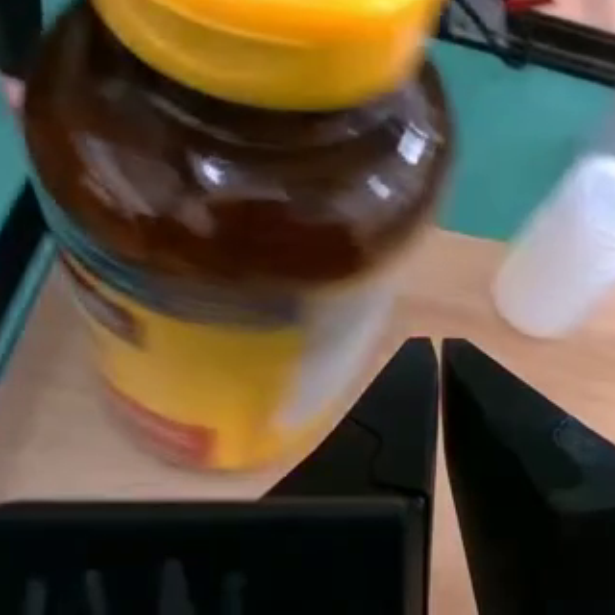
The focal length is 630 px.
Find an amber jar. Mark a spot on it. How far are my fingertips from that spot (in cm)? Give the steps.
Where the fingertips would meet: at (452, 372), depth ≈ 10.9 cm
Amber jar: at (243, 189), depth ≈ 9.2 cm
Ahead = object depth − fingertip depth = 9.2 − 10.9 = -1.7 cm
Right of the fingertips ≈ -3.2 cm
Down from the fingertips ≈ -3.0 cm
Straight-line distance = √(ahead² + right² + down²) = √((-1.7)² + (-3.2)² + (-3.0)²) = 4.7 cm
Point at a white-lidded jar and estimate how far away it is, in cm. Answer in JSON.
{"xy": [600, 220], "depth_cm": 17.1}
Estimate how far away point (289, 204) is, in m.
0.094
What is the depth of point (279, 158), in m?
0.093
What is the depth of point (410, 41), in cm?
8.7
